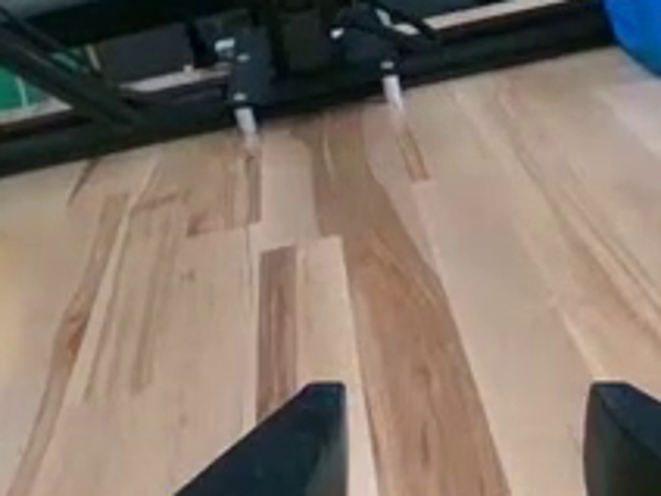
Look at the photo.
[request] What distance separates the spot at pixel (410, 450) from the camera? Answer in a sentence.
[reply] The camera depth at the spot at pixel (410, 450) is 368 millimetres.
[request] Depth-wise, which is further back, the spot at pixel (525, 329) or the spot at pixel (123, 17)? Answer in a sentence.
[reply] In terms of distance to the camera, between the spot at pixel (525, 329) and the spot at pixel (123, 17) the larger belongs to the spot at pixel (123, 17).
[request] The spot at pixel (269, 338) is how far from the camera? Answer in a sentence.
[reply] The spot at pixel (269, 338) sits 462 millimetres from the camera.
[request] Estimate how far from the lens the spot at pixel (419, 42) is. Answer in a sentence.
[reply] From the viewpoint of this photo, the spot at pixel (419, 42) is 760 millimetres away.
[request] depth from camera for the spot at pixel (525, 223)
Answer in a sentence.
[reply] From the viewpoint of this photo, the spot at pixel (525, 223) is 509 millimetres away.
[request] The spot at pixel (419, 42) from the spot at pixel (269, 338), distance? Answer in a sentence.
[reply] The spot at pixel (419, 42) and the spot at pixel (269, 338) sit about 369 millimetres from each other.
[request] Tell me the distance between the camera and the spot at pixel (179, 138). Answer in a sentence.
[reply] From the lens, the spot at pixel (179, 138) is about 752 millimetres away.
